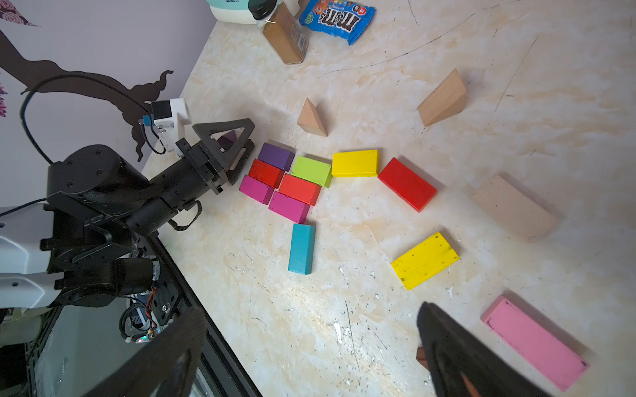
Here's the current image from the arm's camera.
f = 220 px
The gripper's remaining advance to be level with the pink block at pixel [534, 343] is 5.2 cm.
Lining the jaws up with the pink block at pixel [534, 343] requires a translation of 18.7 cm to the right and 10.2 cm down.
